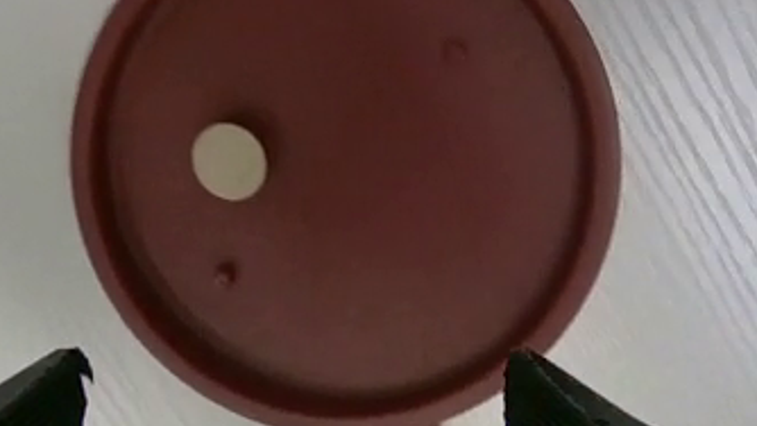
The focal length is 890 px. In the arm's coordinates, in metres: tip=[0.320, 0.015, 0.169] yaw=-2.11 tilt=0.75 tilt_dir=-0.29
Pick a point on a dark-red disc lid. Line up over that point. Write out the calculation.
Dark-red disc lid: at (413, 225)
Spot straight below the gripper: (373, 262)
Gap right in the picture ≈ 0.011 m
Gap up in the picture ≈ 0.011 m
Picture right, in the arm's axes = (cos(yaw), sin(yaw)) = (cos(-2.11), sin(-2.11)) = (-0.513, -0.858)
Picture up, in the arm's axes = (-sin(yaw), cos(yaw)) = (0.858, -0.513)
Move = gap right × picture right + gap up × picture up = 0.011 × (-0.513, -0.858) + 0.011 × (0.858, -0.513) = (0.004, -0.015) m
Target = tip + move = (0.320, 0.015) + (0.004, -0.015) = (0.324, 0.000) m
Length of the move = √(0.004² + (-0.015)²) = 0.016 m
Already lined up (within 0.02 m)? 0.016 < 0.02, so yes
